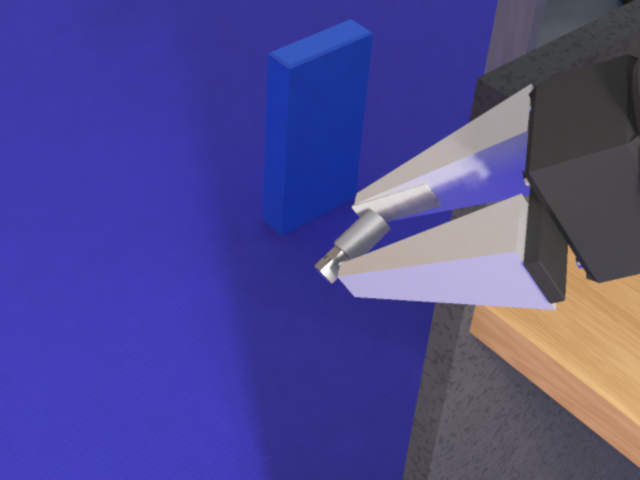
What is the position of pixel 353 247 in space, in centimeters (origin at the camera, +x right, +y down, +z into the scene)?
(1.3, 0.3, 42.4)

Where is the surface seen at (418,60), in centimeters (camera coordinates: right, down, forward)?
(20.7, -37.7, 227.1)

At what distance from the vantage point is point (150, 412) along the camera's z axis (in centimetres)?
154.9

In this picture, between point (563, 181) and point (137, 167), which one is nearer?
point (563, 181)

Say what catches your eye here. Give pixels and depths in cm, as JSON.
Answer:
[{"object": "plug", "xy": [353, 243], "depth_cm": 42.5}]

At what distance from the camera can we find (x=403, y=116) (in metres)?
2.120

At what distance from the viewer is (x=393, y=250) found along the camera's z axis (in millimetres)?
399

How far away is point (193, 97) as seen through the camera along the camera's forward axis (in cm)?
212.6

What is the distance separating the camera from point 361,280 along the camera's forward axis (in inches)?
16.04

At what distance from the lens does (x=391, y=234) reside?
6.109 feet

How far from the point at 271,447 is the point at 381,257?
115.5 cm

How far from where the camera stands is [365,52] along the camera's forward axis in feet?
5.622

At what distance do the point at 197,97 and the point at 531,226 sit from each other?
1810 millimetres

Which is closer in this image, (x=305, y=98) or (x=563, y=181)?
(x=563, y=181)

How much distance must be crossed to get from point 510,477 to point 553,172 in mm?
510

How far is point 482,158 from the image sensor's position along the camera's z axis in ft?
1.330

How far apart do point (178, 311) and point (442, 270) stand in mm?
1349

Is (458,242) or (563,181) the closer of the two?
(563,181)
